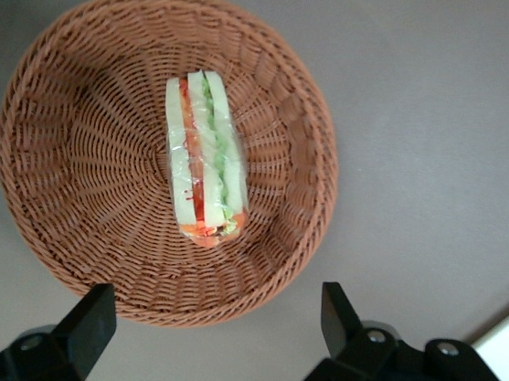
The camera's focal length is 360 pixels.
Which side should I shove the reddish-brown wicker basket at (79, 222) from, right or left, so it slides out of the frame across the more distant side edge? left
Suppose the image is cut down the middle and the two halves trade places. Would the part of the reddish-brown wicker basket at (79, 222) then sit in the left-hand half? no
